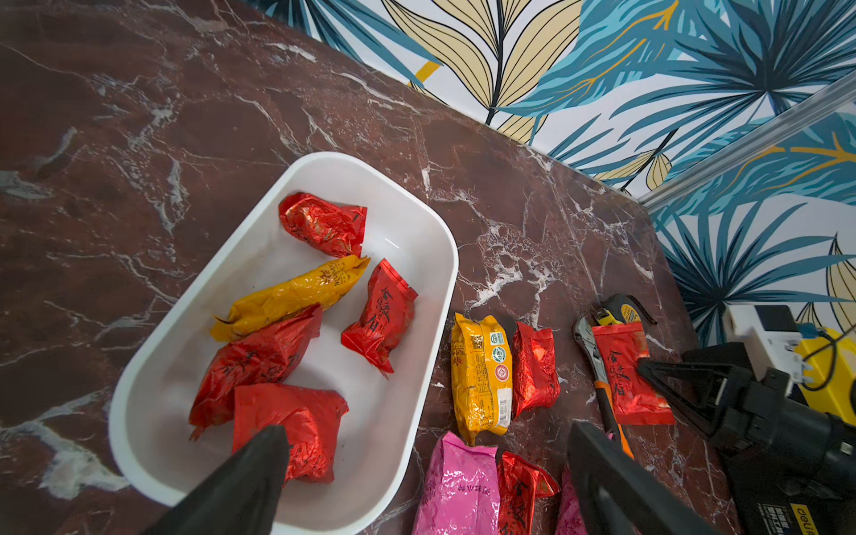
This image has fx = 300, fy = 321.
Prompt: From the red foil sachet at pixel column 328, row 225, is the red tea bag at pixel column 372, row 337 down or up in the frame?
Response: down

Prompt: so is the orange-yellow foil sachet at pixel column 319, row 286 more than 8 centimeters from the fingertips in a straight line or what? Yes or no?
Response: yes

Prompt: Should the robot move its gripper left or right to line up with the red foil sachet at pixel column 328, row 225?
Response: left

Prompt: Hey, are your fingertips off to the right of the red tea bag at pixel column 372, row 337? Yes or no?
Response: yes

